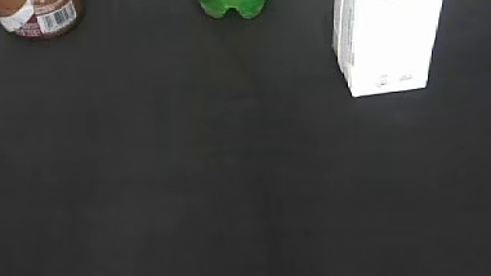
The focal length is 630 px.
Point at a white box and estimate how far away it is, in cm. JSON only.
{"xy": [389, 4], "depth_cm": 32.4}
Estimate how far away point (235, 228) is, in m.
0.316
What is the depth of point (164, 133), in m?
0.356
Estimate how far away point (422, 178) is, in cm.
33.3
